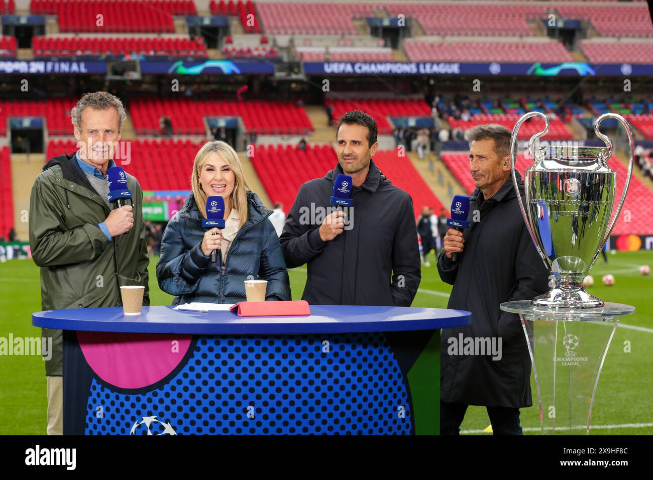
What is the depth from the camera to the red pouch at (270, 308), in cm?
344.1
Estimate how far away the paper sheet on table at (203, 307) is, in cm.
368.6
